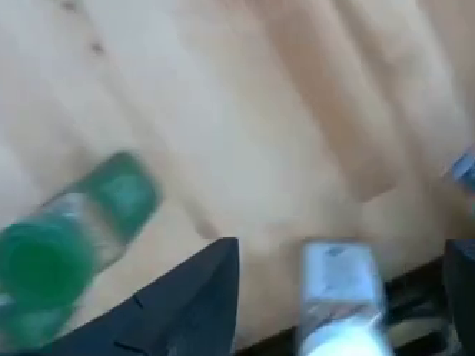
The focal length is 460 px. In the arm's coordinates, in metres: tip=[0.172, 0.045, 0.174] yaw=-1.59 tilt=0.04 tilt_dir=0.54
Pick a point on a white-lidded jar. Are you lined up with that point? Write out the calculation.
White-lidded jar: at (341, 326)
Where the gripper would land: (325, 112)
Error right in the image ≈ 0.008 m
Error up in the image ≈ -0.086 m
Image right, in the arm's axes = (cos(yaw), sin(yaw)) = (cos(-1.59), sin(-1.59)) = (-0.019, -1.000)
Image up, in the arm's axes = (-sin(yaw), cos(yaw)) = (1.000, -0.019)
Move = error right × image right + error up × image up = 0.008 × (-0.019, -1.000) + (-0.086) × (1.000, -0.019) = (-0.086, -0.006) m
Goal = tip + move = (0.172, 0.045) + (-0.086, -0.006) = (0.086, 0.039) m
Length of the move = √((-0.086)² + (-0.006)²) = 0.086 m
Lined up (within 0.02 m)? 0.086 ≥ 0.02, so no
